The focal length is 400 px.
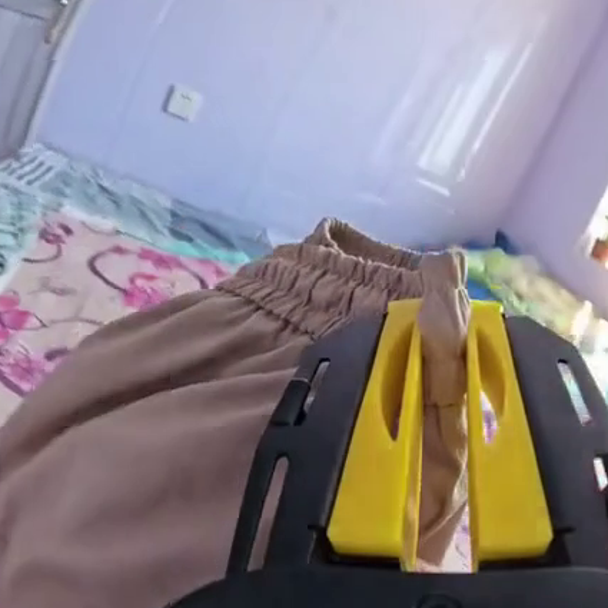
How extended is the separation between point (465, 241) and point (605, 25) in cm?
168.8

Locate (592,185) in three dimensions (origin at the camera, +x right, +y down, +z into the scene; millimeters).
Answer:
(1438, -637, 1629)

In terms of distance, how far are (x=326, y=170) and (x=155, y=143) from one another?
2.481ft

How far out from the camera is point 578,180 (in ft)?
5.607

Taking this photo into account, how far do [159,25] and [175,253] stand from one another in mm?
994

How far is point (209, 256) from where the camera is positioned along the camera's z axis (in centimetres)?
118.0

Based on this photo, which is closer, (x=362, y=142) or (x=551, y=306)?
(x=551, y=306)

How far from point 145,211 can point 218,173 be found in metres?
0.452

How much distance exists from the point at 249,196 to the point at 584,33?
2108mm

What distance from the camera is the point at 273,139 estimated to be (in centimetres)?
168.1

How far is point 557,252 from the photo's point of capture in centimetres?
175.3

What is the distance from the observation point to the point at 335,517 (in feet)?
0.224

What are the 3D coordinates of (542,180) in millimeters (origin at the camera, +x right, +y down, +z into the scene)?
(1307, -720, 1920)

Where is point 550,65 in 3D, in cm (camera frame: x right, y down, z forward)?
(127.0, -138.4, 171.6)

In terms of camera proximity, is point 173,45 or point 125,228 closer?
point 125,228

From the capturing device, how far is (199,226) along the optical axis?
1416mm

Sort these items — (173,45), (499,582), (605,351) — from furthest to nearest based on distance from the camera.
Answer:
(173,45), (605,351), (499,582)

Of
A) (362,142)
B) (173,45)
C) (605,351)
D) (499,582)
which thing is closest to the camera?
(499,582)

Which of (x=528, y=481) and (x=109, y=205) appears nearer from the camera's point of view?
(x=528, y=481)

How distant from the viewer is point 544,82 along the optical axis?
69.57 inches

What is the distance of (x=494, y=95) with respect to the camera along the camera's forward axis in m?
1.762

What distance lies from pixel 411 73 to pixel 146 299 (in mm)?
1542

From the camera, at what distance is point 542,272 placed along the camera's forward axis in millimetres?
1720
